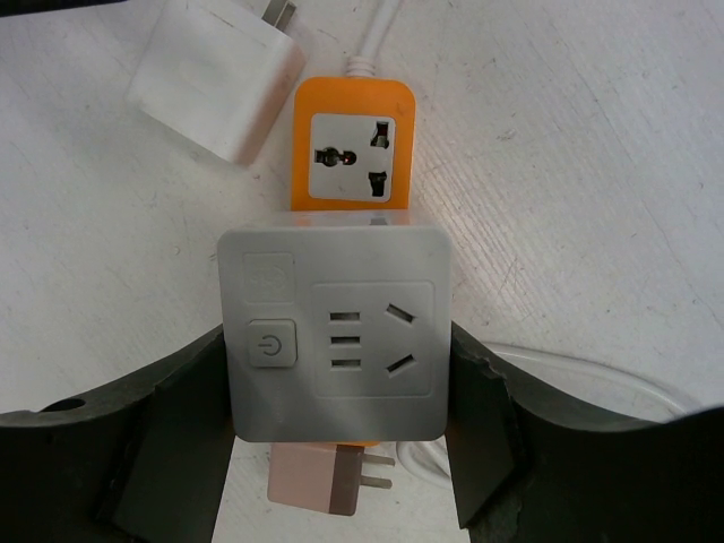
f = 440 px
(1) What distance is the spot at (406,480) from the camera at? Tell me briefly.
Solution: Roughly 23.9 centimeters.
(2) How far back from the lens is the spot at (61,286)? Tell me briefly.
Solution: About 23.0 centimeters.
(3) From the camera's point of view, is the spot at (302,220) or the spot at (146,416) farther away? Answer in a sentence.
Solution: My answer is the spot at (302,220).
